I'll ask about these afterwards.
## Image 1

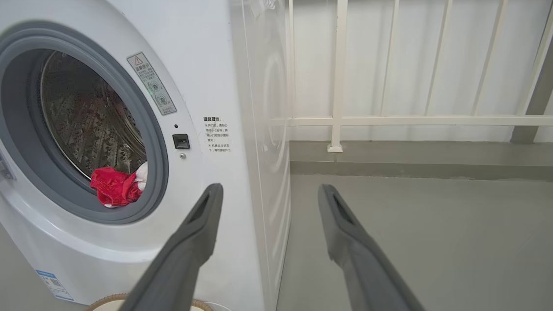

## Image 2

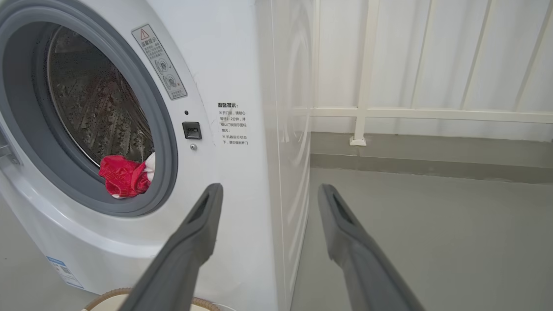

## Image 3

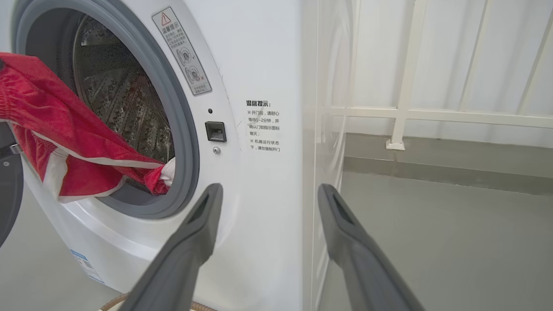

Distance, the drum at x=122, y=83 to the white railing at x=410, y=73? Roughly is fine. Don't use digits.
ninety-three centimetres
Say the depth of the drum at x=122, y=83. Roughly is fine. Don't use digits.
fifty-six centimetres
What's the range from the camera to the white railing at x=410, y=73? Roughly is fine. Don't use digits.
eighty-eight centimetres
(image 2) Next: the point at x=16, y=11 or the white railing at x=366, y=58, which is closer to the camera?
the point at x=16, y=11
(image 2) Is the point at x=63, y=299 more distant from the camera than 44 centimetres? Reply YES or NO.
YES
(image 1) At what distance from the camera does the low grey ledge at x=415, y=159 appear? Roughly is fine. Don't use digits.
one hundred six centimetres
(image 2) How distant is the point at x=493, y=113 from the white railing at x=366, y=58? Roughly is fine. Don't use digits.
fifty-six centimetres
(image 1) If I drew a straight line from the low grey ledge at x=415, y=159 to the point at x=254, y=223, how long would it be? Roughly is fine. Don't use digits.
ninety-five centimetres
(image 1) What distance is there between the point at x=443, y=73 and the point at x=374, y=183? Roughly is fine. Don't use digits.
fifty-six centimetres
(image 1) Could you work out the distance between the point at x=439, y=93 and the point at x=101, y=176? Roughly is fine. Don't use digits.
one hundred twenty-eight centimetres
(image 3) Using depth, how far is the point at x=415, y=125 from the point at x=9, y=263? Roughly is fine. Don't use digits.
one hundred fifty-seven centimetres
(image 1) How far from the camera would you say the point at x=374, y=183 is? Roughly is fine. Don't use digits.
one hundred three centimetres
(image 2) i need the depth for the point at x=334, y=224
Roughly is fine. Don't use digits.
eight centimetres
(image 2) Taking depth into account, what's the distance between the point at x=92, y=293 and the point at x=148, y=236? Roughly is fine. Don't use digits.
thirty-seven centimetres
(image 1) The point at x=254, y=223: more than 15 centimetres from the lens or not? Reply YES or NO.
YES
